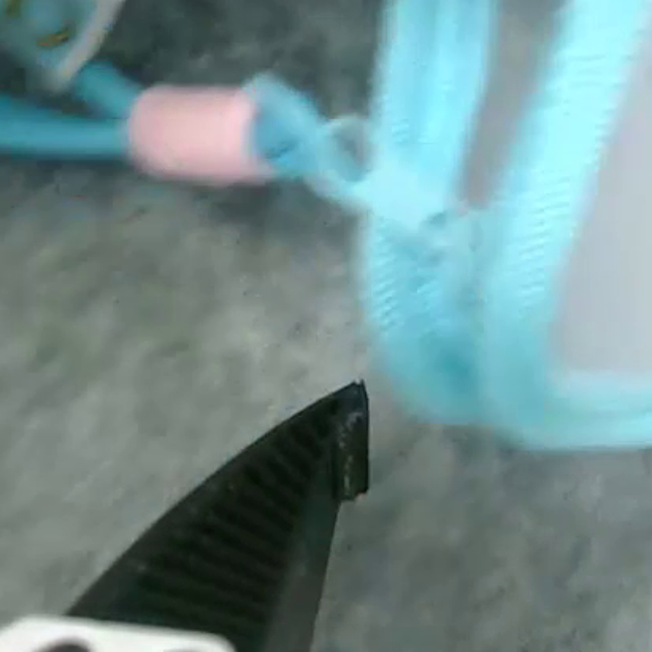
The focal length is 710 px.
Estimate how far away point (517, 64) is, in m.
0.182
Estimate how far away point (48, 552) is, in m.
0.144
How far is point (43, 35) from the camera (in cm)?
14.6
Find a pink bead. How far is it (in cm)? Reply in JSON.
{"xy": [192, 132], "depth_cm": 14.4}
